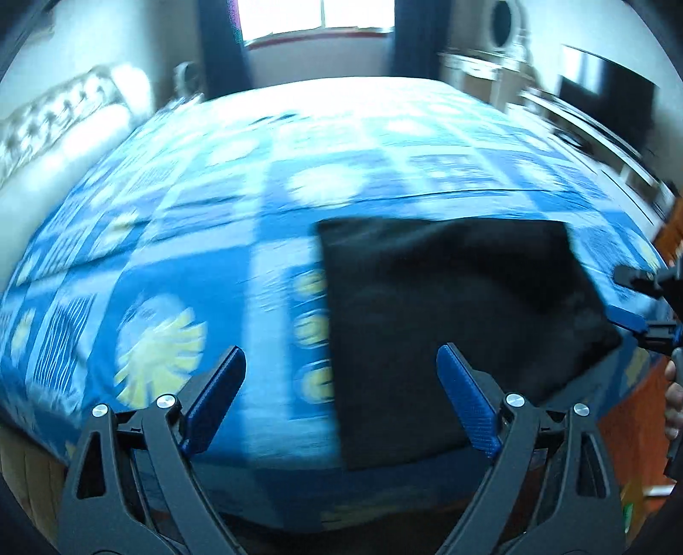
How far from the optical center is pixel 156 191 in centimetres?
43.2

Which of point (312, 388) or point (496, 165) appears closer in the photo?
point (312, 388)

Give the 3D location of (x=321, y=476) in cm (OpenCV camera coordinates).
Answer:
(-1.4, 14.1, 14.5)

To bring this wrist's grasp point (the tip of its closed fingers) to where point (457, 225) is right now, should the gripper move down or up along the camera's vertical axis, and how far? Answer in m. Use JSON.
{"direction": "up", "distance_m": 0.081}

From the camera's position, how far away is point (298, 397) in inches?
7.26

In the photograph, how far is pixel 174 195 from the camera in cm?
40.3

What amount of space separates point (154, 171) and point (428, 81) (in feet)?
4.843

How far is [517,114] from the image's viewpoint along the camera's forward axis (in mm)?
1361

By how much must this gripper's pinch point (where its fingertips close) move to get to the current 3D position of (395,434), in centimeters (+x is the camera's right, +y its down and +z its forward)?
(3.7, 7.2, 2.2)

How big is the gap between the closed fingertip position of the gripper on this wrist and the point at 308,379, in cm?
8.3

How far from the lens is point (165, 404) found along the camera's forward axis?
0.063m

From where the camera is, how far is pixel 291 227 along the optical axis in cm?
31.2

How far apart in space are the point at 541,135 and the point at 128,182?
2.203 metres

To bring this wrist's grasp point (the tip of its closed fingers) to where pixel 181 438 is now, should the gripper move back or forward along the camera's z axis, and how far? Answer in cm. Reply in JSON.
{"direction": "back", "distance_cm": 7.6}

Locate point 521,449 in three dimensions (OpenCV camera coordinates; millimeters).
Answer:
(47, 45, 45)

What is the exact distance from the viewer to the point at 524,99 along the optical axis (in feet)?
4.403

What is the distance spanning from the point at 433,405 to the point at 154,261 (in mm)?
359

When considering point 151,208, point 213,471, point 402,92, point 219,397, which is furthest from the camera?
point 402,92

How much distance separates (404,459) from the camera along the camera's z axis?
0.470 ft

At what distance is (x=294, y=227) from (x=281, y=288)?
3.57 inches

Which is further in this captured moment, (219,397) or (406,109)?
(406,109)

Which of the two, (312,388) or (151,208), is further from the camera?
(151,208)

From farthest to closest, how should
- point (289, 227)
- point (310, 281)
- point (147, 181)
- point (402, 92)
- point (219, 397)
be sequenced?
1. point (402, 92)
2. point (147, 181)
3. point (289, 227)
4. point (310, 281)
5. point (219, 397)

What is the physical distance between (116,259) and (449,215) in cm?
49.8

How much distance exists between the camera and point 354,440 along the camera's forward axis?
0.510ft

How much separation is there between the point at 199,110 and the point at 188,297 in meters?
1.258

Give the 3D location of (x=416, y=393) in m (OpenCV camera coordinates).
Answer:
(0.052, 0.081, 0.165)
